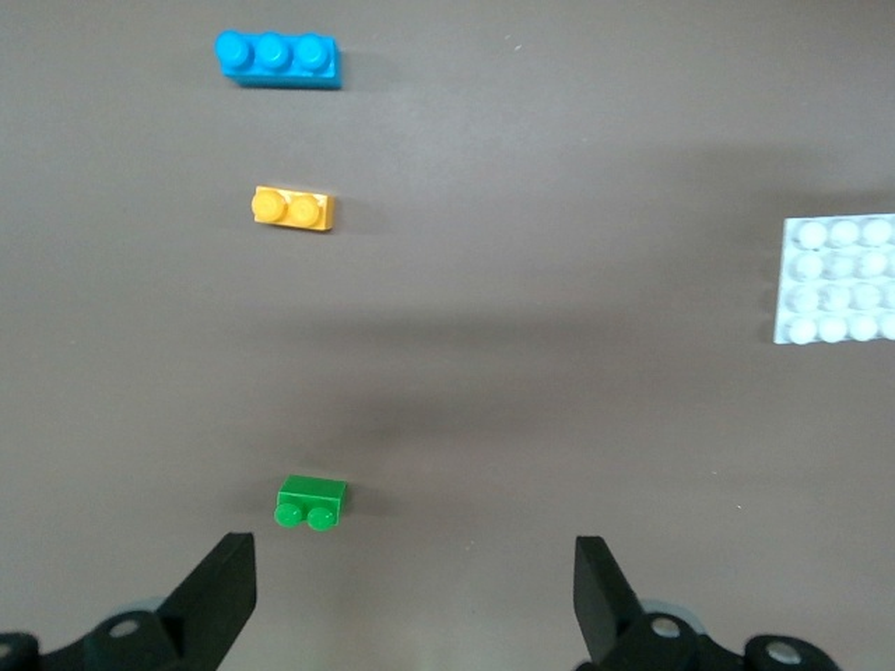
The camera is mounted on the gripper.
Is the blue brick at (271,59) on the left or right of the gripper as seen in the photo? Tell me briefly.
The blue brick at (271,59)? left.
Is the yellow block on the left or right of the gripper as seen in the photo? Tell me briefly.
The yellow block? left.
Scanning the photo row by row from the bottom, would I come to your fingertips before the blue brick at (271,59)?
Yes.
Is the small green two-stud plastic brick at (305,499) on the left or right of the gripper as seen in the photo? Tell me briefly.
The small green two-stud plastic brick at (305,499)? left.
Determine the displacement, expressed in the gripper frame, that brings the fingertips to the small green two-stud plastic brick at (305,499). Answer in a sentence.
It's 13.7 cm left, 12.8 cm down and 36.6 cm forward.
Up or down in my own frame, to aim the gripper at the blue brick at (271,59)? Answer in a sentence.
In the gripper frame, the vertical direction toward the blue brick at (271,59) is up.
